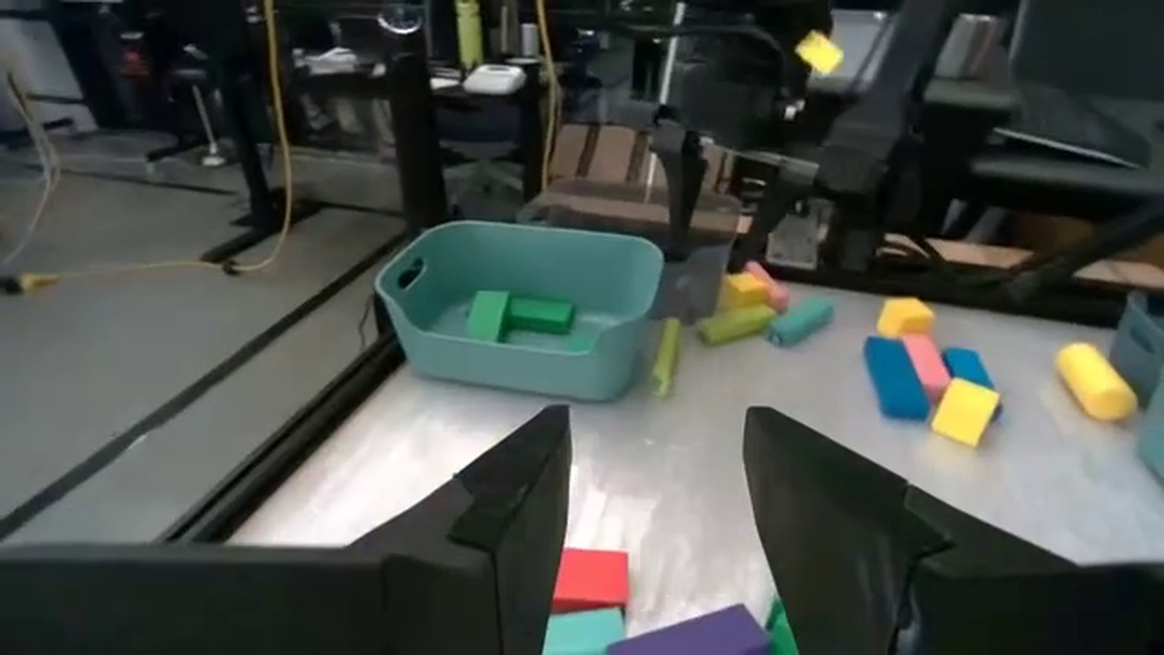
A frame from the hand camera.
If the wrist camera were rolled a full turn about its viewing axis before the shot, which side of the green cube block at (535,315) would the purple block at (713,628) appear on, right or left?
Right
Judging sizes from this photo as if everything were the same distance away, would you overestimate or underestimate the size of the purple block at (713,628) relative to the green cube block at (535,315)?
Overestimate
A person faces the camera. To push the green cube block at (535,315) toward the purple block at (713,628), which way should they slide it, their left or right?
Left
